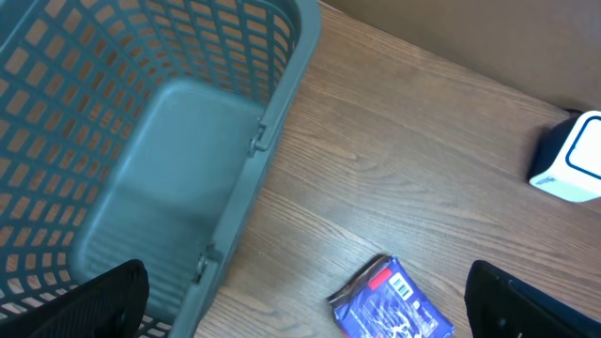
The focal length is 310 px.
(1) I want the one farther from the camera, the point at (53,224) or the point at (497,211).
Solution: Looks like the point at (497,211).
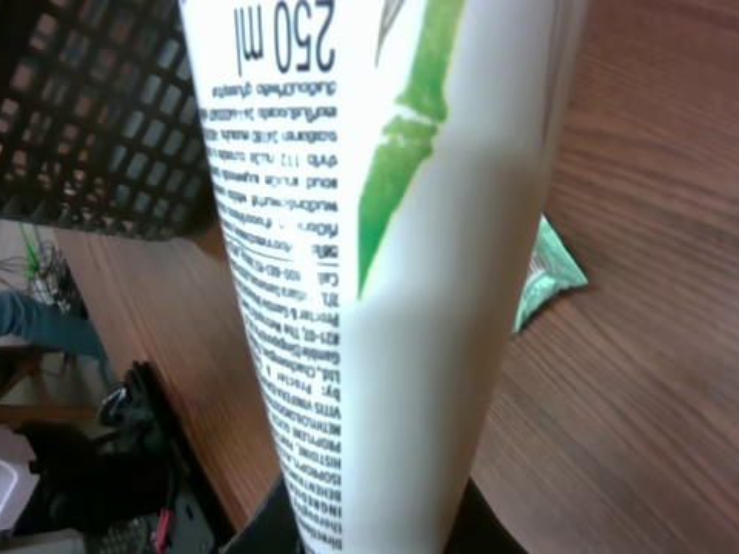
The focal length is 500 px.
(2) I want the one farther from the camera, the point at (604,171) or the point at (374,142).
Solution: Looks like the point at (604,171).
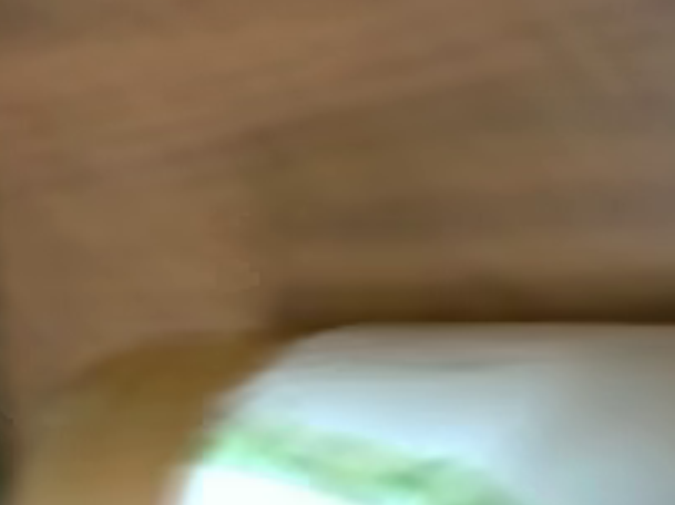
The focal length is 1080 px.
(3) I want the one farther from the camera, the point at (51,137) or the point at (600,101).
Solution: Looks like the point at (51,137).
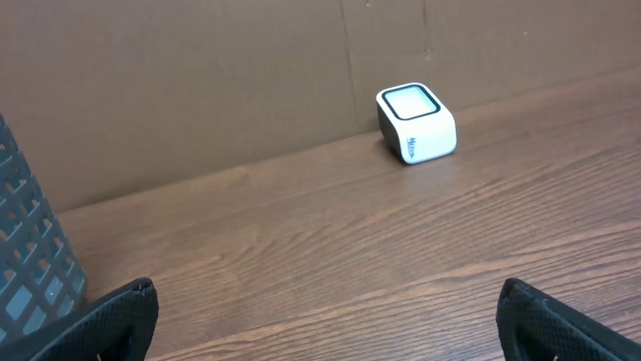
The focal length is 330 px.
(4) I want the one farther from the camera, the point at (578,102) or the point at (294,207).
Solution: Looks like the point at (578,102).
